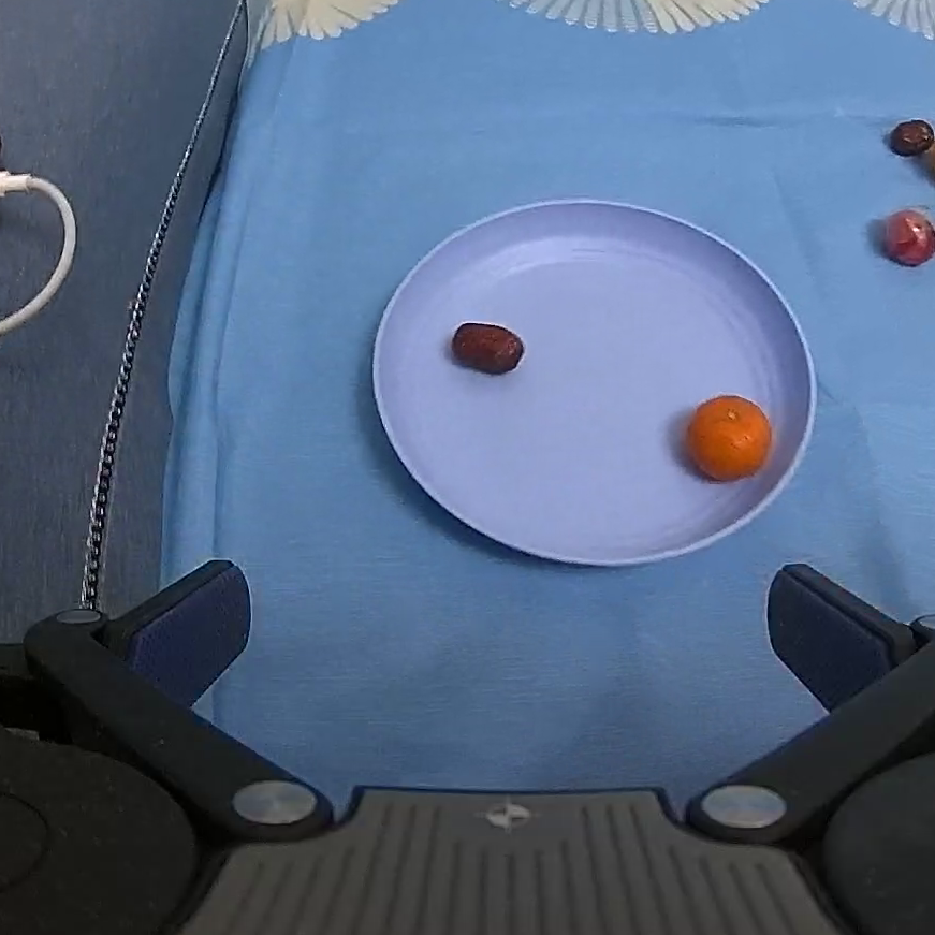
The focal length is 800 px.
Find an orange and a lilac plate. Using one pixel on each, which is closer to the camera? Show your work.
Orange: pixel (726, 432), depth ≈ 32.7 cm
Lilac plate: pixel (636, 316), depth ≈ 38.7 cm
Comparison: 32.7 < 38.7
Closer: orange
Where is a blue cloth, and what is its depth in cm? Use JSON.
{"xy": [409, 651], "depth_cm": 29.9}
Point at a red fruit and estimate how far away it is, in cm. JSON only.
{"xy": [910, 238], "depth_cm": 40.2}
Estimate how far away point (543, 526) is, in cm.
32.5
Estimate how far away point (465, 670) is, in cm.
29.5
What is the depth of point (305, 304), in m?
0.396
